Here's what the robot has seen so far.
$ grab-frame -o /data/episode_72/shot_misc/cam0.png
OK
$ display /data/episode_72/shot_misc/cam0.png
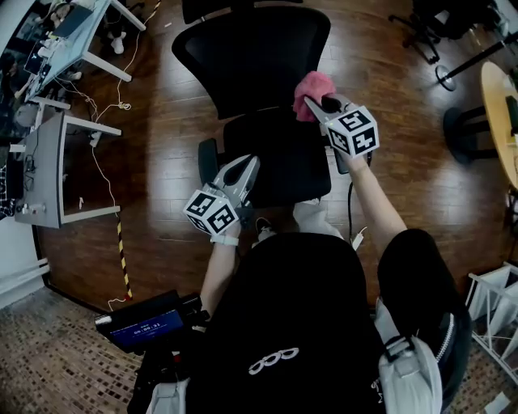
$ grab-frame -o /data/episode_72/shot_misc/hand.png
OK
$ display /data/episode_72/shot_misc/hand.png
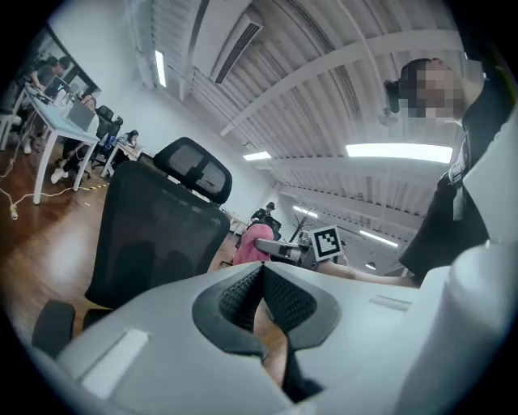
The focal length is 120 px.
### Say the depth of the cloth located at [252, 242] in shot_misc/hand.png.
I'd estimate 0.28 m.

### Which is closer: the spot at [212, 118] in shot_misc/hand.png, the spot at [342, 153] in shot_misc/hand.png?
Should be the spot at [342, 153] in shot_misc/hand.png.

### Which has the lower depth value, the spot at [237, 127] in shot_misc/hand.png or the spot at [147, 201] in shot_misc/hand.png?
The spot at [147, 201] in shot_misc/hand.png, by the look of it.

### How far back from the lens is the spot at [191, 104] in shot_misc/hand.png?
The depth is 2.74 m.

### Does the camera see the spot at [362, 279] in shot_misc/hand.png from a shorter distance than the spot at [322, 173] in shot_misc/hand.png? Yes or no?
Yes

